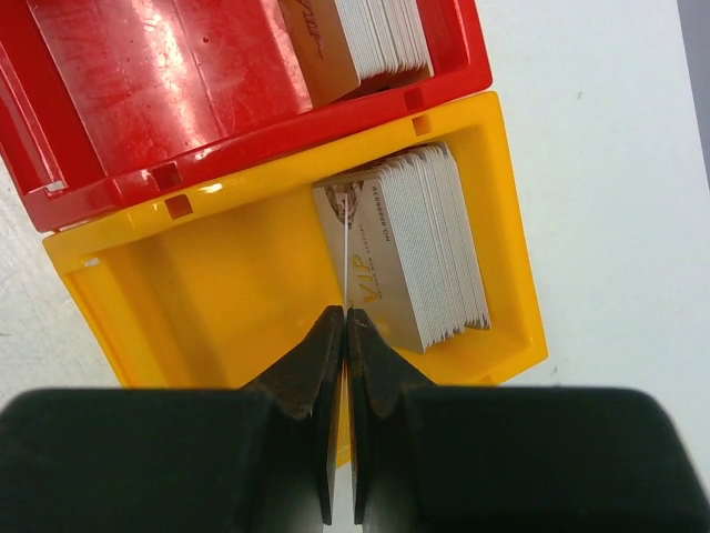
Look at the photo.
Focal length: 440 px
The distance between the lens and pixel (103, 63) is 189 mm.
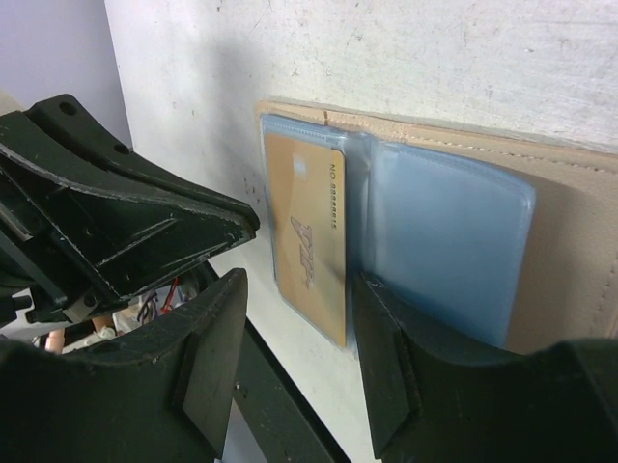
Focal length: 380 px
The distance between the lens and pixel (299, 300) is 184 mm.
